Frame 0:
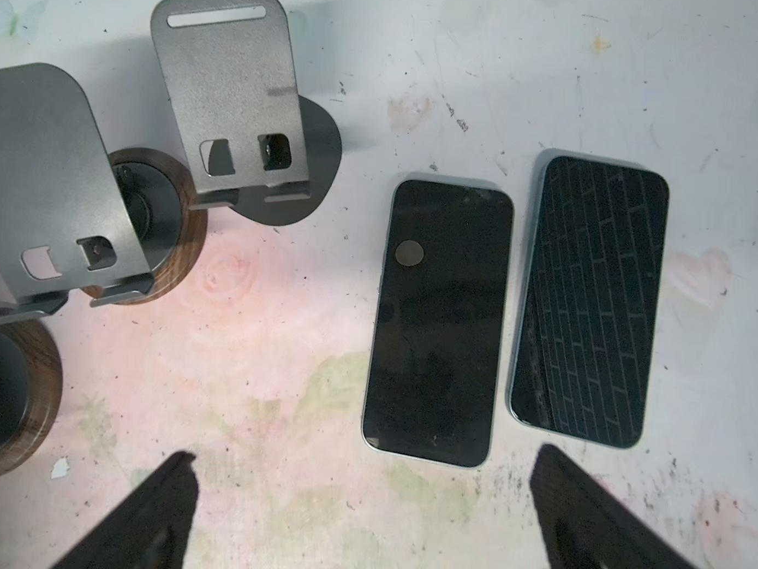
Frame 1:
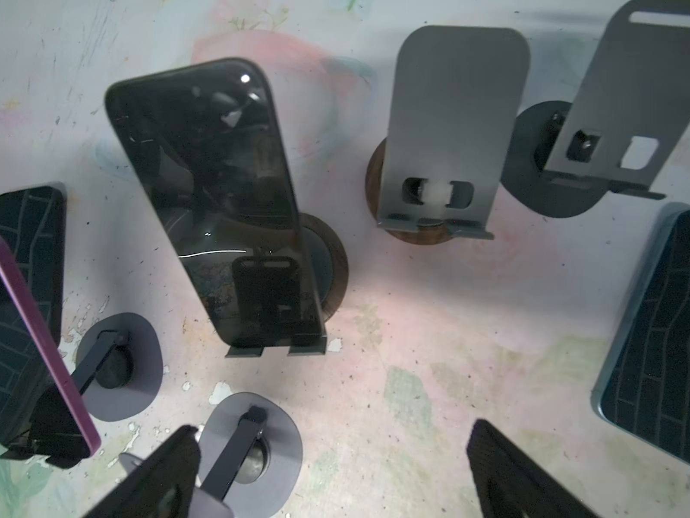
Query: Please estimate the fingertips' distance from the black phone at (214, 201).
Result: 10.6cm
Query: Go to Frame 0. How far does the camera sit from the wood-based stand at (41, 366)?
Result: 21.8cm
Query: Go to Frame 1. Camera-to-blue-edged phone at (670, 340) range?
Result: 19.3cm
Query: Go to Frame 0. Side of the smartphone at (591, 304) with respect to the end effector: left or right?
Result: right
